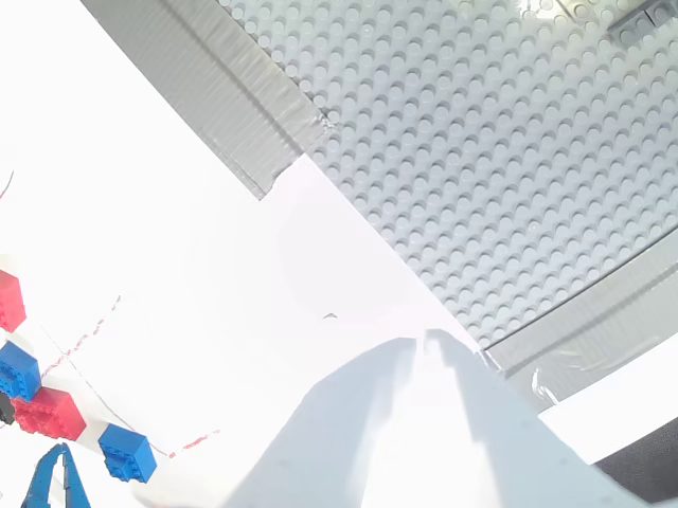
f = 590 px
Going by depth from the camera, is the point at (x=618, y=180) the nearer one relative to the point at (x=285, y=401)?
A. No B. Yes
B
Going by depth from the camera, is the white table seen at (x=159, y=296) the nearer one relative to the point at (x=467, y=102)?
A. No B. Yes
A
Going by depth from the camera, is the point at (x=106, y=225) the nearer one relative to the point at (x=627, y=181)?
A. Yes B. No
B
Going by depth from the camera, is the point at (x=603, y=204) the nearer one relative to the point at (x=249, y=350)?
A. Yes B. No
A
